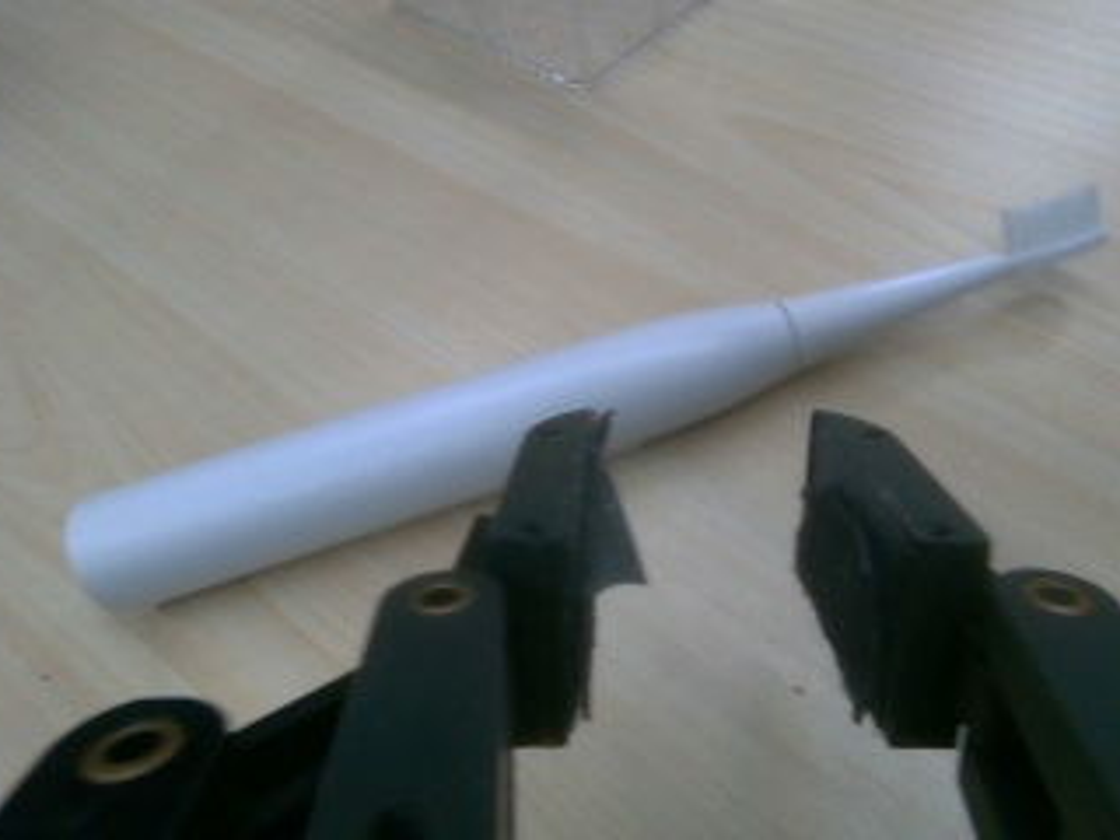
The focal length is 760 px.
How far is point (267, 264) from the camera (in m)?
0.214
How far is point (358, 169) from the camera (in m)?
0.231
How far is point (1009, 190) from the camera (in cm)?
20.5
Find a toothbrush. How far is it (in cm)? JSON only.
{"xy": [187, 530], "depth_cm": 14.8}
